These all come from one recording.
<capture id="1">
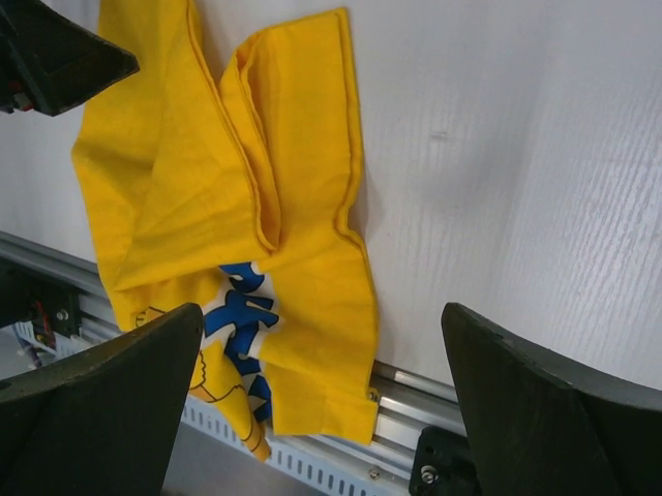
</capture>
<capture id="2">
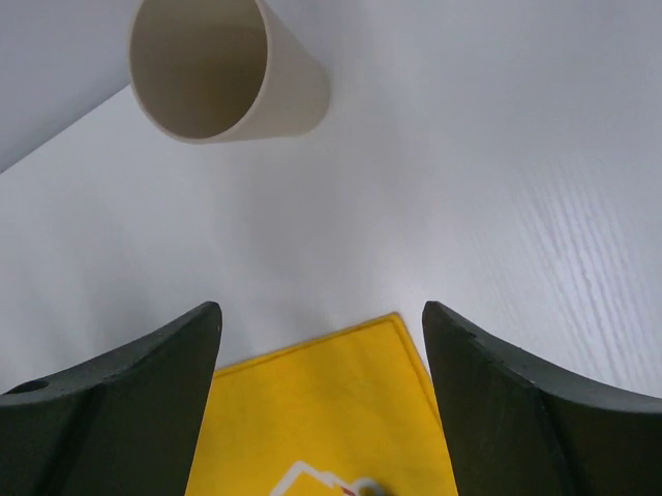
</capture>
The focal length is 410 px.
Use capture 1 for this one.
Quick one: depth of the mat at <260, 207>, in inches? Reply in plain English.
Somewhere near 11.6 inches.
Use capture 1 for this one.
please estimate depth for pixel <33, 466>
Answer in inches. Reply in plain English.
That's 2.5 inches.
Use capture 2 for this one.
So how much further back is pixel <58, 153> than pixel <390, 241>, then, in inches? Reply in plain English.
Just about 3.5 inches.
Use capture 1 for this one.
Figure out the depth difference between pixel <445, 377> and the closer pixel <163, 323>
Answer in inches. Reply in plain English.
Just about 7.1 inches.
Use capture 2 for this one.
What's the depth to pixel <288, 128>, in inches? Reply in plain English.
Maybe 10.6 inches.
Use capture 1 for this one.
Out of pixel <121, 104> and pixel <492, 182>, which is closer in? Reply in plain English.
Pixel <492, 182> is nearer the lens.
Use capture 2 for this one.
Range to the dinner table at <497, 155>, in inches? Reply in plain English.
It's about 11.1 inches away.
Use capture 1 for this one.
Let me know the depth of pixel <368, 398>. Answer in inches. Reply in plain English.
Approximately 11.7 inches.
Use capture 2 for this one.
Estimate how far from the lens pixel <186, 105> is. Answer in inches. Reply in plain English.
Depth: 9.3 inches.
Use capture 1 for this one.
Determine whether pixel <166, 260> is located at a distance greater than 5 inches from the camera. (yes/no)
yes
